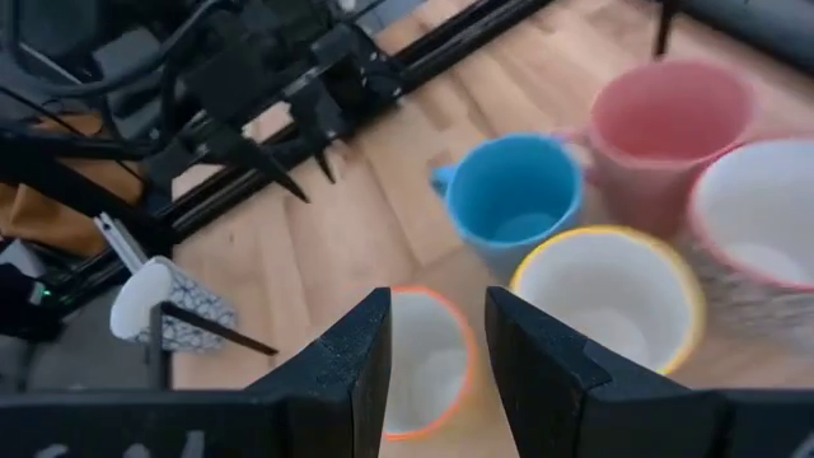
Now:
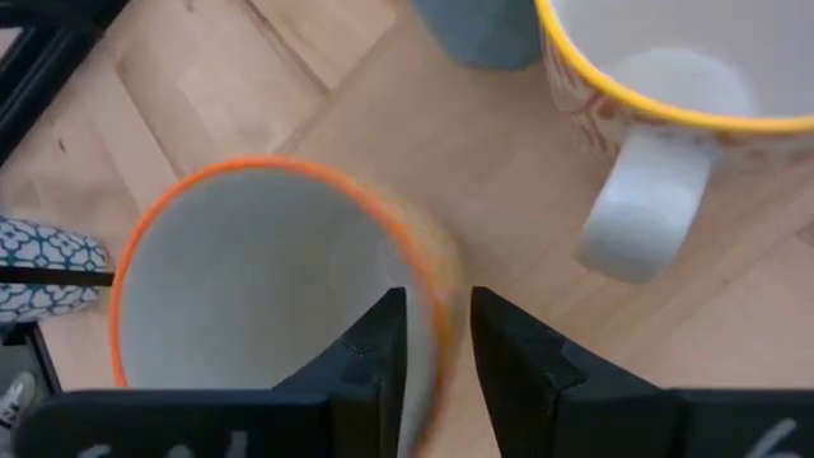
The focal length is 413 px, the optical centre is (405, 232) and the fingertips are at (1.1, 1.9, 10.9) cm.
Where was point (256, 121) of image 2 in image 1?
[364, 263]
